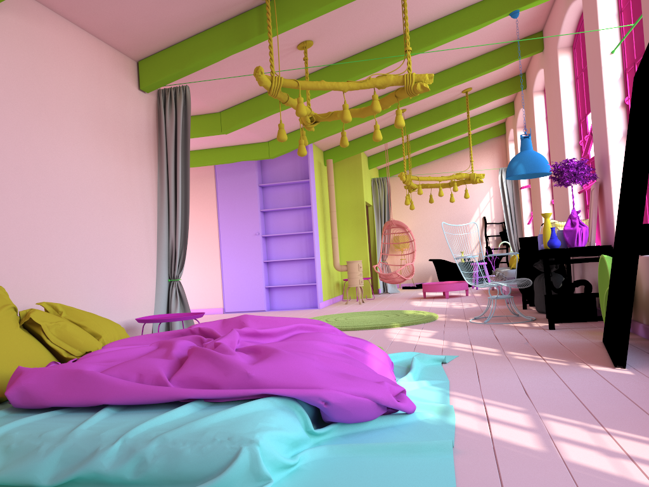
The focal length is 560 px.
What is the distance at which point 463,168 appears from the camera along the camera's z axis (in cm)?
1486

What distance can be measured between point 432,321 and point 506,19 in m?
4.22

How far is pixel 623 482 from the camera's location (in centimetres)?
195

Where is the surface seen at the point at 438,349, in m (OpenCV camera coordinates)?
(1.02, 0.88, 4.99)

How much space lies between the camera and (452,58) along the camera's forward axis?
8.46 m

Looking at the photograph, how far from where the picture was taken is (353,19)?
243 inches

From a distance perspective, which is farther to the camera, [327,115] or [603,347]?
[327,115]

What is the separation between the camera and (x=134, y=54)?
17.7 ft

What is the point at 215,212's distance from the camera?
34.6 ft

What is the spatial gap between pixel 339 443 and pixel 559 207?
22.2ft

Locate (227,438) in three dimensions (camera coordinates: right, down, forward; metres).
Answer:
(-0.37, 0.71, 2.13)

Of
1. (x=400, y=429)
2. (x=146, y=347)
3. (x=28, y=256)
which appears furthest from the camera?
(x=28, y=256)

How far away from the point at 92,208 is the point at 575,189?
19.9 feet

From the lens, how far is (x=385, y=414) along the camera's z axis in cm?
285

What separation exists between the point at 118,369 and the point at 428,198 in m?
13.1

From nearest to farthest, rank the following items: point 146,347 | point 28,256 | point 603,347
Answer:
point 146,347 → point 28,256 → point 603,347

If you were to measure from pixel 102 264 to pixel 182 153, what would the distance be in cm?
162

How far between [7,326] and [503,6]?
248 inches

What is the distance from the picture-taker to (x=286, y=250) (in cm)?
1049

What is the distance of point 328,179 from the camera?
10852 mm

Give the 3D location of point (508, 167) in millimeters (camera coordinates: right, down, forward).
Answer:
(2198, -982, 6710)

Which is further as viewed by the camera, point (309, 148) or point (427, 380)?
point (309, 148)

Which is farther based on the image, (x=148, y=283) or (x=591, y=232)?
(x=591, y=232)
